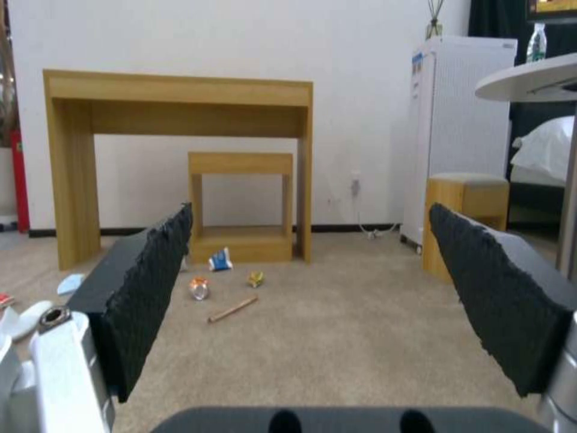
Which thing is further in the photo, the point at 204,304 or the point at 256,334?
the point at 204,304

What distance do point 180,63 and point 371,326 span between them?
1.89 metres

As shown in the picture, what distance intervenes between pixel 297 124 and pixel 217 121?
20.46 inches

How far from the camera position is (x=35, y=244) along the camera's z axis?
1.89m

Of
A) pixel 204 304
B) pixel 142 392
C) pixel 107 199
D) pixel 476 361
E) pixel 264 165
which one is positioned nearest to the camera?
pixel 142 392

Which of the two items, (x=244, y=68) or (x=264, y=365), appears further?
(x=244, y=68)

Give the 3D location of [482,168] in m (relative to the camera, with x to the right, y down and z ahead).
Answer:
(1.258, -0.238, 1.843)

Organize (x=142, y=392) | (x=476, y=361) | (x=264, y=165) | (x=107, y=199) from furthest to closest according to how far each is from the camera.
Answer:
(x=107, y=199)
(x=264, y=165)
(x=476, y=361)
(x=142, y=392)

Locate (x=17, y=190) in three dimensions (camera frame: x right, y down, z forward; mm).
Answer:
(-2012, -150, 2125)

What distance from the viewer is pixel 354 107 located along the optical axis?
2.28 m

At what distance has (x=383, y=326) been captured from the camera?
109.1cm

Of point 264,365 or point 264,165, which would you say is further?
point 264,165

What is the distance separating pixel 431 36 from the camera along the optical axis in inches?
68.60

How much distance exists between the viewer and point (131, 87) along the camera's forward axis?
146.6 cm

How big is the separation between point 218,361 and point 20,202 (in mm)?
2209

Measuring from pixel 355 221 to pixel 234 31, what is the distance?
4.737ft

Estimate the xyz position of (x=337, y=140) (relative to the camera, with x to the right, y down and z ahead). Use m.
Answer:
(0.389, -0.457, 2.290)

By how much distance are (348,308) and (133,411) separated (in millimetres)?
810

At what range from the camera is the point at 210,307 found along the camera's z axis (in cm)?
119.5

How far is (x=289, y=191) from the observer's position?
167.4 centimetres

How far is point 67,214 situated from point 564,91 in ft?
7.79

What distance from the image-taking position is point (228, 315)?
3.732 feet

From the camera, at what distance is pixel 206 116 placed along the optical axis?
6.069 feet
